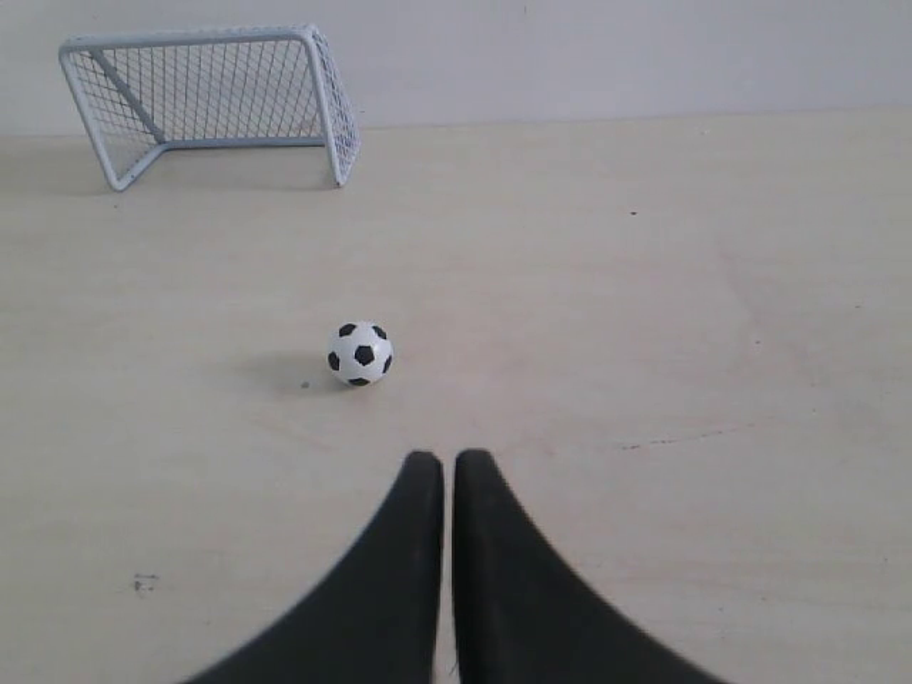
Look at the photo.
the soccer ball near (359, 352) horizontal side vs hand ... Left
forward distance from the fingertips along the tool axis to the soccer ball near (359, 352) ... 240mm
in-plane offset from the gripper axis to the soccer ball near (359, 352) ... Left 46mm and down 77mm
